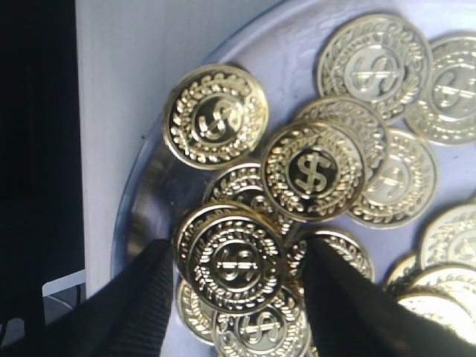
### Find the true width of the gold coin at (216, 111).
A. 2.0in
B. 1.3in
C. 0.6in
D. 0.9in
B.

